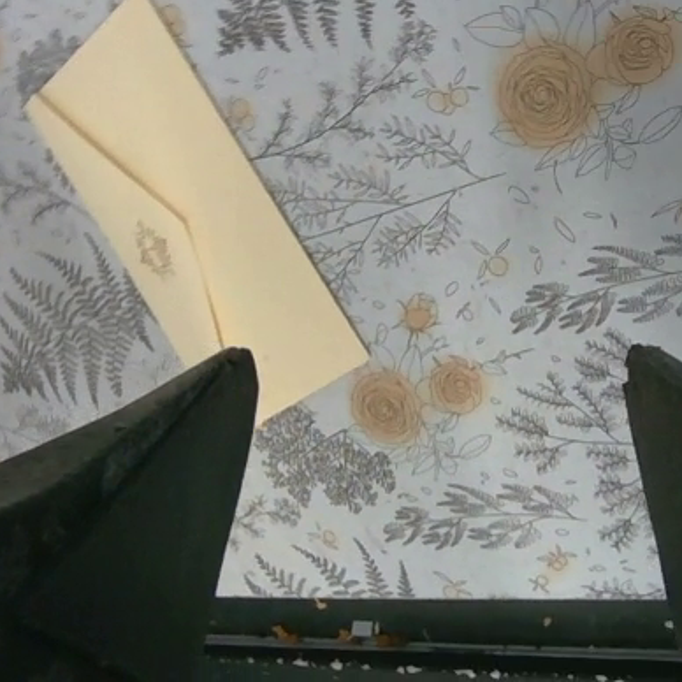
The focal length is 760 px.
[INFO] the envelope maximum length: 0.219 m
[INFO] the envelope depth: 0.398 m
